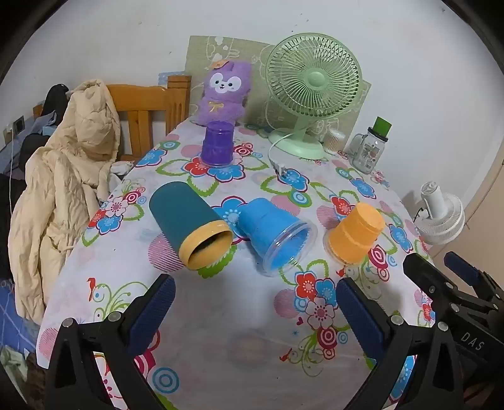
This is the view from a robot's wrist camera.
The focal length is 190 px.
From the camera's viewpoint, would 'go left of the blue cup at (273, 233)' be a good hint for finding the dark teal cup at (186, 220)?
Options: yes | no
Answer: yes
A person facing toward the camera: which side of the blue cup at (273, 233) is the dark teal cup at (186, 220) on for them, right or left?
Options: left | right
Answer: right
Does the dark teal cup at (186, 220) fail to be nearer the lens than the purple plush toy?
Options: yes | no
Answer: no
